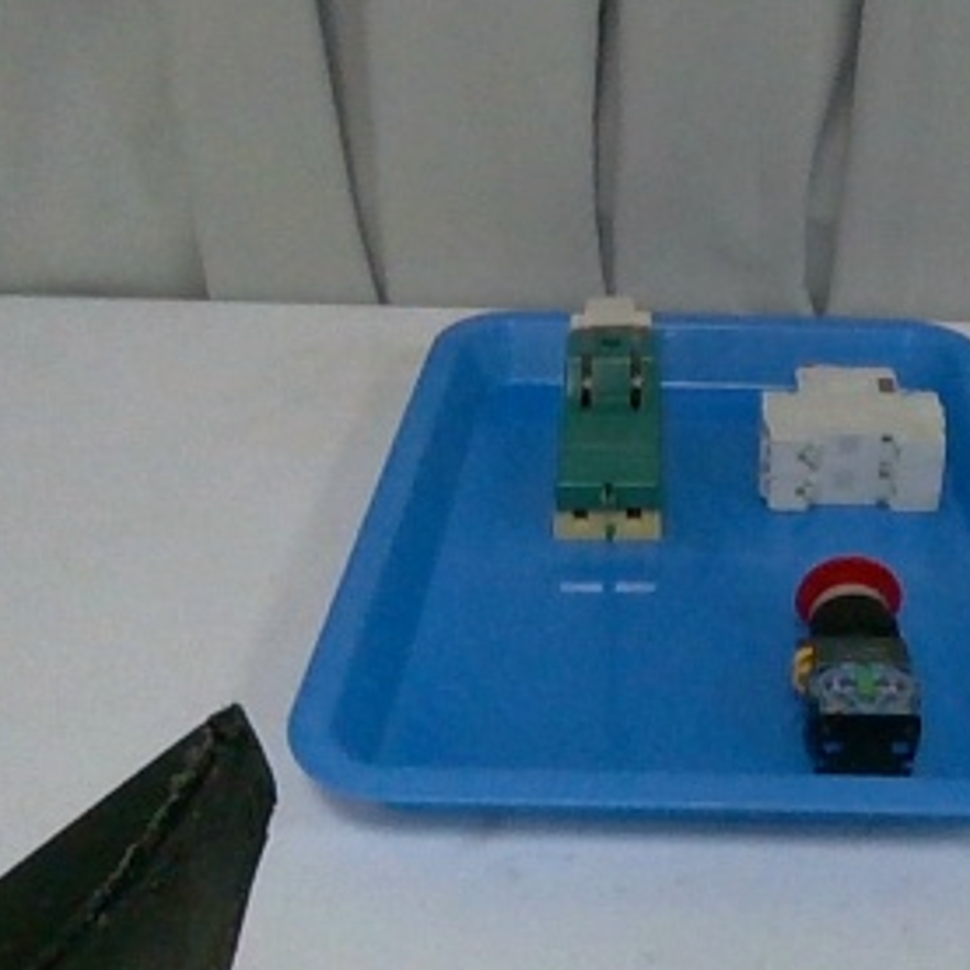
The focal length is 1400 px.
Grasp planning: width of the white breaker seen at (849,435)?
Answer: 0.076 metres
